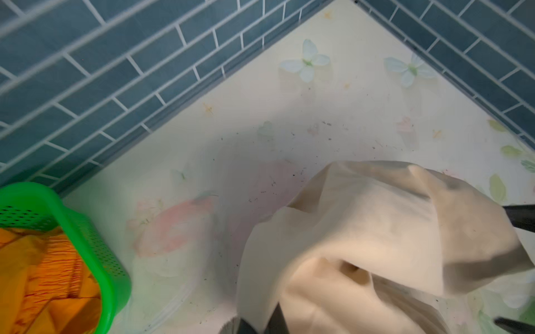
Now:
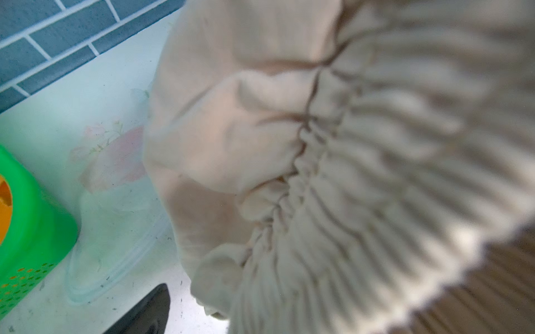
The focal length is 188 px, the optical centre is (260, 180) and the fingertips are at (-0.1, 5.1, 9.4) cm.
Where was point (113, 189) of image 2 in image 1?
[154, 257]
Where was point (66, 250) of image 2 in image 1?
[125, 302]
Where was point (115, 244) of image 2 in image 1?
[155, 300]
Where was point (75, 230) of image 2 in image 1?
[130, 286]
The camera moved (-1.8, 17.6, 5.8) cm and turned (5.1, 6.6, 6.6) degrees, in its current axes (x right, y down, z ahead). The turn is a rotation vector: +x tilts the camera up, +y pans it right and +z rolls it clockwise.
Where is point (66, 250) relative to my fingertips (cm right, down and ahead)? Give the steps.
Same point in image 1: (125, 302)
Lens distortion: small
Corrected for the turn = (125, 302) rotated by (-5.1, -6.6, -6.6) degrees = (96, 360)
Disparity in y = 360 - 250 = 110 px
Pixels from centre = 360 - 180 = 180 px
Depth = (focal length × move down - pixels from centre × move ahead) / disparity = (188 × 17.6 - 180 × 5.8) / 110 = (3308.8 - 1044) / 110 = 2264.8 / 110 = 20.6 cm
Right of the camera ≈ -21.4 cm
Down from the camera ≈ 7.1 cm
Offset = (right, down, depth) - fingertips = (-21.4, 7.1, 20.6) - (-0.1, 5.1, 9.4) = (-21.3, 2.0, 11.2) cm
Between the fingers? no
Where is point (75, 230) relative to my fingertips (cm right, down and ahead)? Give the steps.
Same point in image 1: (130, 286)
Lens distortion: small
Corrected for the turn = (130, 286) rotated by (-5.1, -6.6, -6.6) degrees = (102, 339)
Disparity in y = 339 - 230 = 109 px
Pixels from centre = 339 - 180 = 159 px
Depth = (focal length × move down - pixels from centre × move ahead) / disparity = (188 × 17.6 - 159 × 5.8) / 109 = (3308.8 - 922.2) / 109 = 2386.6 / 109 = 21.9 cm
Right of the camera ≈ -21.6 cm
Down from the camera ≈ 5.3 cm
Offset = (right, down, depth) - fingertips = (-21.6, 5.3, 21.9) - (-0.1, 5.1, 9.4) = (-21.5, 0.2, 12.5) cm
Between the fingers? no
